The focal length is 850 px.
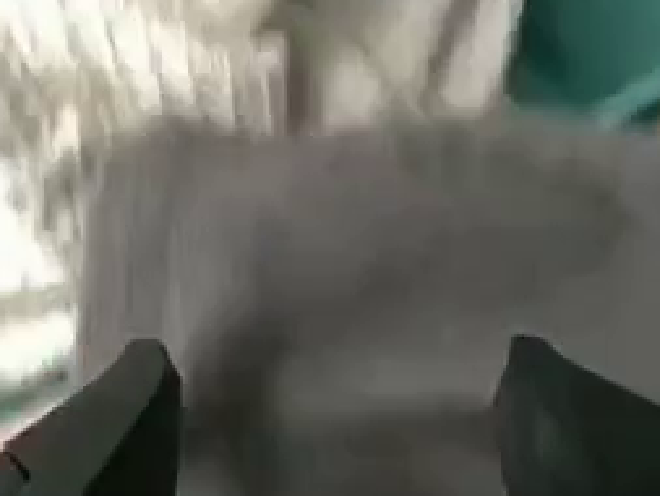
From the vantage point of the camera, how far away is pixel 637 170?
0.539 feet

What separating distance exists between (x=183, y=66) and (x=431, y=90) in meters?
0.079

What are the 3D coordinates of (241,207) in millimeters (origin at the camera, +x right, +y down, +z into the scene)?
(-16, -7, 150)

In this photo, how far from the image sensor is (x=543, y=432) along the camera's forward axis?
0.300ft

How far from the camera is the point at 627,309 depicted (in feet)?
0.530

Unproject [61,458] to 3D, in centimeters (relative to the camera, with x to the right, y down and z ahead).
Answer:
(-2.3, 1.8, 7.1)

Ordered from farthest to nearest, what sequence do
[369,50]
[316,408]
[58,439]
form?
[369,50] → [316,408] → [58,439]

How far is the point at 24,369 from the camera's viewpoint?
18.5 centimetres

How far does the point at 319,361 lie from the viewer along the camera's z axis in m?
0.150

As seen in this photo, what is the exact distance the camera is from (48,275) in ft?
0.551

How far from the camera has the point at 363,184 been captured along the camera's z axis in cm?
15.6

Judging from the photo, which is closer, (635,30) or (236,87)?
(236,87)

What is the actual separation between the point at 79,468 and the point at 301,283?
8.3cm

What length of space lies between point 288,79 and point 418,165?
0.043 meters

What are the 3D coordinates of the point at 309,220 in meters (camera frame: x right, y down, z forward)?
(-0.004, -0.005, 0.151)

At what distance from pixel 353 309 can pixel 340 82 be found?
0.218ft

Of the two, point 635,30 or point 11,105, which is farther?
point 635,30

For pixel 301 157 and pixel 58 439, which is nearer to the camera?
pixel 58 439

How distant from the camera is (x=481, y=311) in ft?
0.516

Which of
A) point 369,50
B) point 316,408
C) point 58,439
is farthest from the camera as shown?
point 369,50

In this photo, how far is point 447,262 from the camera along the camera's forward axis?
15.7 centimetres

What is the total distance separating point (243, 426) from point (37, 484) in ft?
0.265
